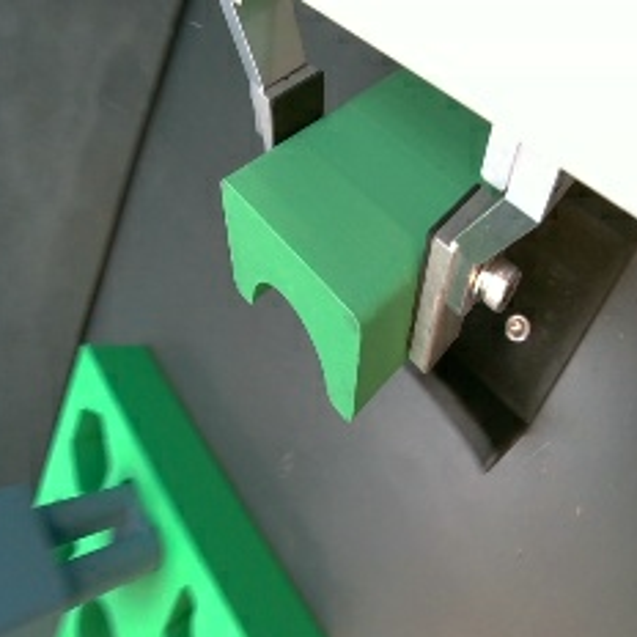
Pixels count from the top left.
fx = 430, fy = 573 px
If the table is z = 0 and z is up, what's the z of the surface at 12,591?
Around 13.1 centimeters.
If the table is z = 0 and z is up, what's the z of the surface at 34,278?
Around 4.2 centimeters.
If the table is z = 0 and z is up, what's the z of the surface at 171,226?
Around 0.0 centimeters.
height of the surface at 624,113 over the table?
Around 14.7 centimeters.
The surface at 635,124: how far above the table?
Around 14.6 centimeters.
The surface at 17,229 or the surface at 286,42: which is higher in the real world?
The surface at 286,42.
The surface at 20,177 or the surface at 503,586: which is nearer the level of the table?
The surface at 503,586.
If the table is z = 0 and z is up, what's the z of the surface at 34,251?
Around 4.6 centimeters.
